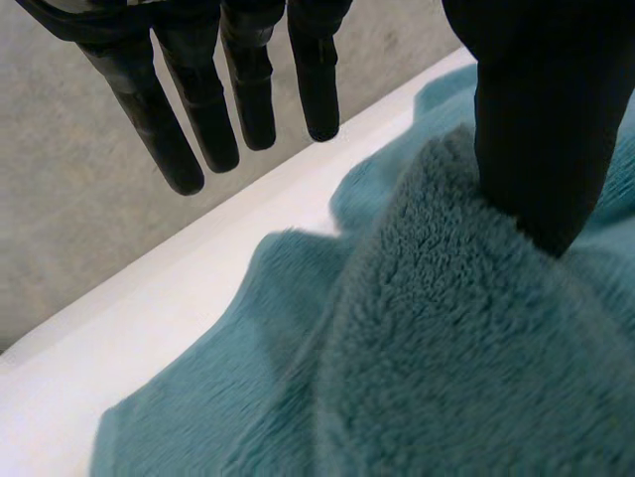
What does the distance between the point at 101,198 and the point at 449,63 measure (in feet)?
1.905

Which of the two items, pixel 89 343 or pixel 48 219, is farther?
pixel 48 219

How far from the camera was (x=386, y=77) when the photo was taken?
0.650 metres

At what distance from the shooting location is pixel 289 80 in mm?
605

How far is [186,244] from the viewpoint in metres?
0.524

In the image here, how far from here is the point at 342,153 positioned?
1.600 ft

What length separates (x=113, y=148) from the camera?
0.560 metres

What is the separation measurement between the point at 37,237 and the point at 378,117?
1.718ft

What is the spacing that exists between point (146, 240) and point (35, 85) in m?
0.250

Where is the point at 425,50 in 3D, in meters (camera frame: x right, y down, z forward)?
(0.181, -0.325, 0.656)

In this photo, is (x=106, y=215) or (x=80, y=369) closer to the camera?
(x=80, y=369)

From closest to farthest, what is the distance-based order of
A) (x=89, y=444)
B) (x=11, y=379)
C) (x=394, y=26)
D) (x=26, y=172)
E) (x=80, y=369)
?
1. (x=89, y=444)
2. (x=80, y=369)
3. (x=11, y=379)
4. (x=26, y=172)
5. (x=394, y=26)

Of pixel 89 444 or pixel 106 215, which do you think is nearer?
pixel 89 444

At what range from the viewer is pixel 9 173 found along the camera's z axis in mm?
530

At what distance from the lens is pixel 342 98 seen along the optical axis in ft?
2.098

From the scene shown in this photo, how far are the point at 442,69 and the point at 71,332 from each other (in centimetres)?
64.4

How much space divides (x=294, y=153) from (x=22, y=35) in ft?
1.267

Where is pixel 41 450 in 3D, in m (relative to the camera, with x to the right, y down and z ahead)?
(-0.184, 0.138, 0.256)

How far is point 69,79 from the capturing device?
0.520m

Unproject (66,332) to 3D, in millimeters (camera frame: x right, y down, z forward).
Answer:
(-307, 111, 471)

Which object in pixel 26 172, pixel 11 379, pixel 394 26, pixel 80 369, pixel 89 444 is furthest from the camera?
pixel 394 26

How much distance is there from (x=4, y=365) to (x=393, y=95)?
0.674 m

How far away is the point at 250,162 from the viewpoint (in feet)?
2.045
